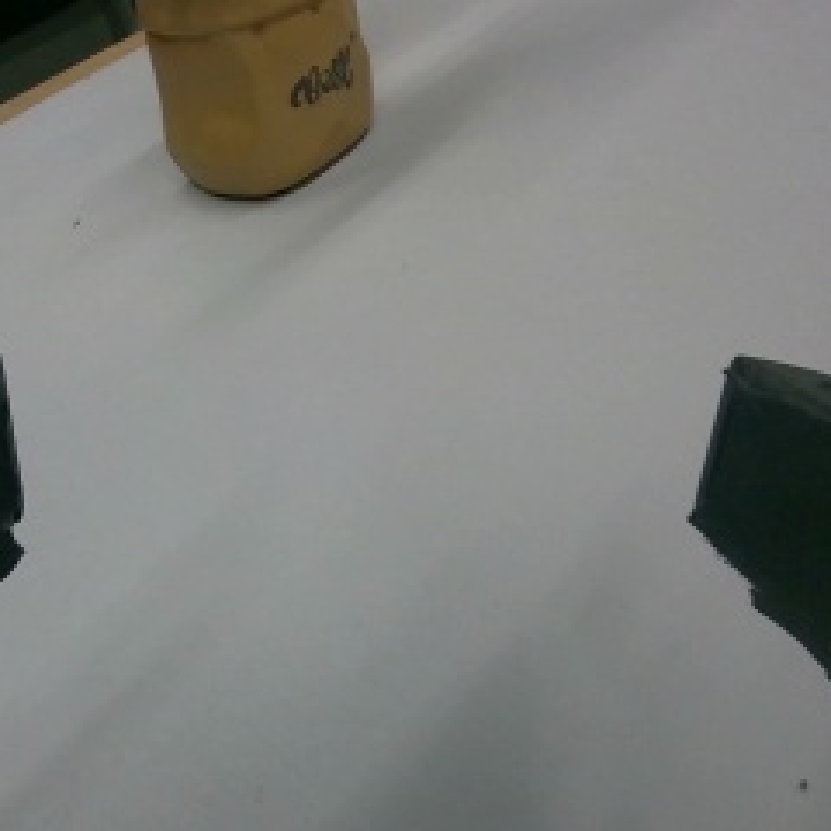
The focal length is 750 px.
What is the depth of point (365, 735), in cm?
13.5
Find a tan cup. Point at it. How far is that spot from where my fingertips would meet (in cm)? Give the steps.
Where the fingertips would meet: pixel (372, 429), depth ≈ 11.2 cm
Tan cup: pixel (261, 60), depth ≈ 24.8 cm
Ahead = object depth − fingertip depth = 24.8 − 11.2 = 13.6 cm
Right of the fingertips ≈ -2.4 cm
Down from the fingertips ≈ -12.0 cm
Straight-line distance = √(ahead² + right² + down²) = √(13.6² + (-2.4)² + (-12.0)²) = 18.3 cm
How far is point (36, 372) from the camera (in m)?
0.238
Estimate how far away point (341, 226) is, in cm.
25.8
